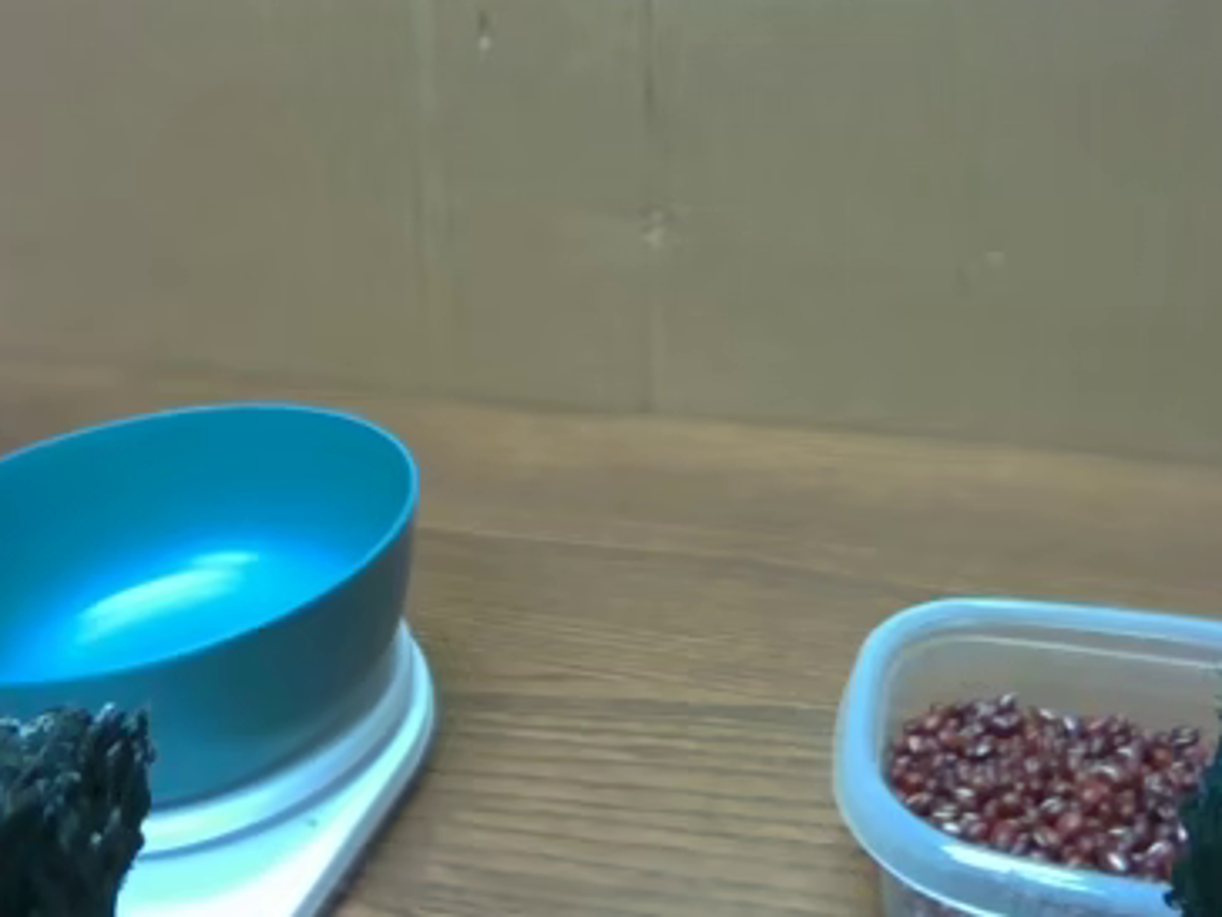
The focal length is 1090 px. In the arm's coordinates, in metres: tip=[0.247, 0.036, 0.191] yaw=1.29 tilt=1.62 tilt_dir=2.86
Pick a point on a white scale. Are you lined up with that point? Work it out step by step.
White scale: at (253, 854)
Spot straight below the gripper: below the picture
Offset right in the picture: about -0.128 m
Offset up in the picture: about 0.167 m
Picture right, in the arm's axes = (cos(yaw), sin(yaw)) = (cos(1.29), sin(1.29)) = (0.277, 0.961)
Picture up, in the arm's axes = (-sin(yaw), cos(yaw)) = (-0.961, 0.277)
Move = offset right * picture right + offset up * picture up = -0.128 * (0.277, 0.961) + 0.167 * (-0.961, 0.277) = (-0.196, -0.077) m
New position = tip + move = (0.247, 0.036) + (-0.196, -0.077) = (0.051, -0.041) m
Distance to move = sqrt((-0.196)^2 + (-0.077)^2) = 0.211 m
Lined up (within 0.02 m)? 0.211 >= 0.02, so no
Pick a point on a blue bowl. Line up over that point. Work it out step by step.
Blue bowl: at (156, 569)
Spot straight below the gripper: below the picture
Offset right in the picture: about -0.202 m
Offset up in the picture: about 0.278 m
Picture right, in the arm's axes = (cos(yaw), sin(yaw)) = (cos(1.29), sin(1.29)) = (0.277, 0.961)
Picture up, in the arm's axes = (-sin(yaw), cos(yaw)) = (-0.961, 0.277)
Move = offset right * picture right + offset up * picture up = -0.202 * (0.277, 0.961) + 0.278 * (-0.961, 0.277) = (-0.323, -0.117) m
New position = tip + move = (0.247, 0.036) + (-0.323, -0.117) = (-0.076, -0.081) m
Distance to move = sqrt((-0.323)^2 + (-0.117)^2) = 0.344 m
Lined up before the move (within 0.02 m)? 0.344 >= 0.02, so no
